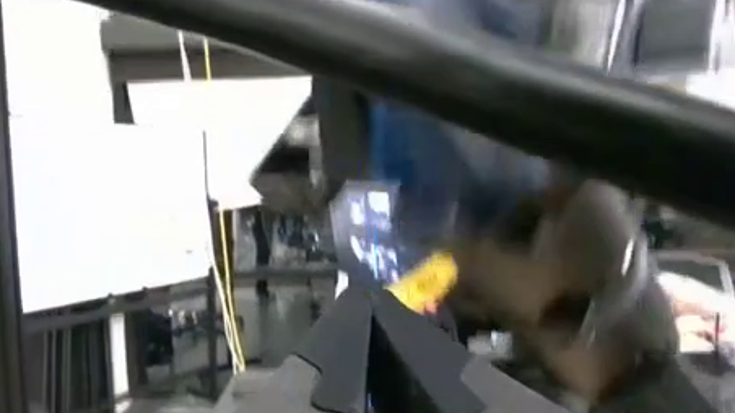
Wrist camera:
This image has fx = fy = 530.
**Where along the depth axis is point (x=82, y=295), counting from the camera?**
2.55 metres

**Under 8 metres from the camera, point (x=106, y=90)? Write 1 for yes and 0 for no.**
1

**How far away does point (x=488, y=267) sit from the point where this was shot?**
0.18 metres

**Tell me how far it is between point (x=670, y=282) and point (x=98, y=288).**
2.72 metres

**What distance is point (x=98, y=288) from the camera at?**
2.63 metres

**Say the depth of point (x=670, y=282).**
2.34 metres

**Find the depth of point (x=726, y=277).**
2.62 metres

